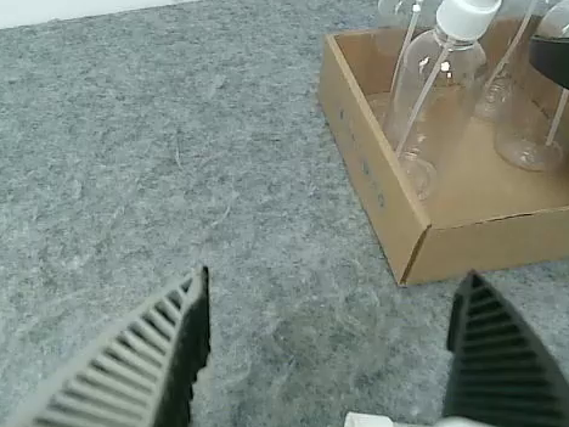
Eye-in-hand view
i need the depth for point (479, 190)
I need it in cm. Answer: 37.6 cm
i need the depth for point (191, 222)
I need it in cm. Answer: 32.5 cm
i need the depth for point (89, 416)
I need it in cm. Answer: 8.4 cm
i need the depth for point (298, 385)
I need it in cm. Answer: 27.6 cm
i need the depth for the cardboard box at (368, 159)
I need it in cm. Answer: 32.6 cm
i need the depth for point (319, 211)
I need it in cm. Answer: 33.3 cm
